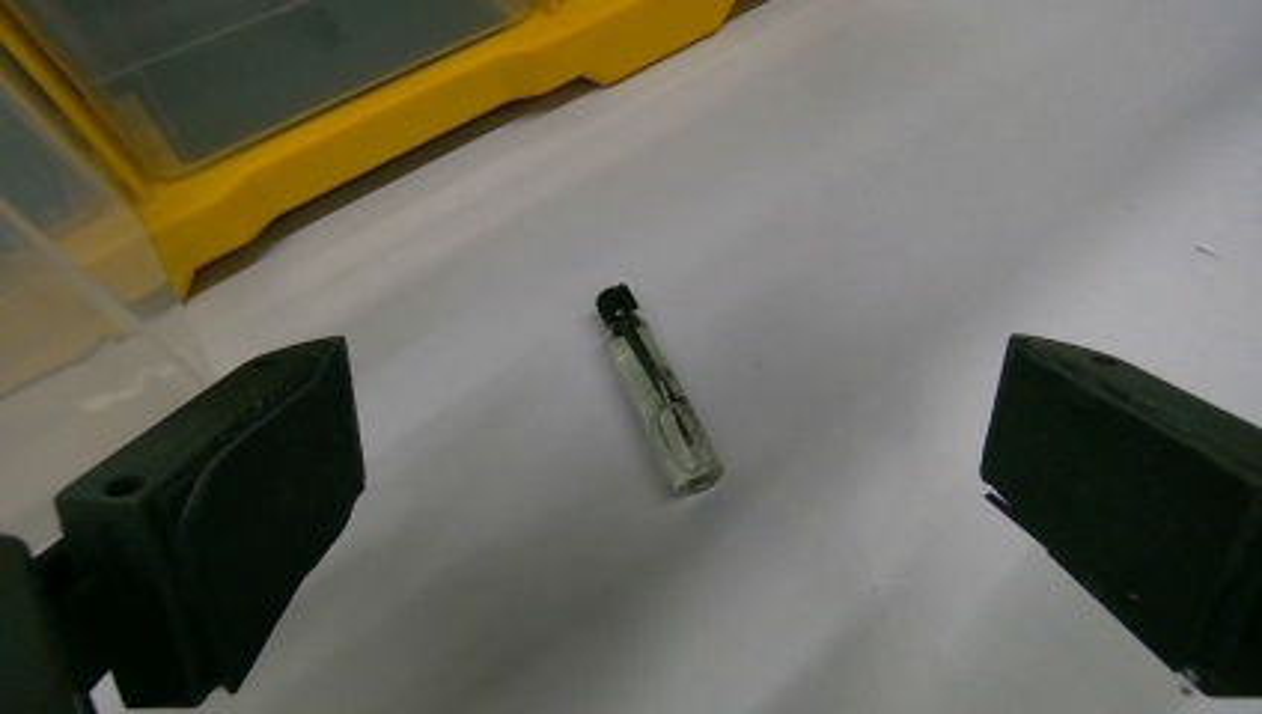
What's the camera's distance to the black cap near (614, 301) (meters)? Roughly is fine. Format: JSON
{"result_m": 0.15}
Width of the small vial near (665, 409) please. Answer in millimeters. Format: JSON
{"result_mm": 11}
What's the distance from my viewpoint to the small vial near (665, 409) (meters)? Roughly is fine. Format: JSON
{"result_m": 0.14}
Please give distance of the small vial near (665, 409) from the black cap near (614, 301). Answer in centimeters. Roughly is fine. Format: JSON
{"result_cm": 3}
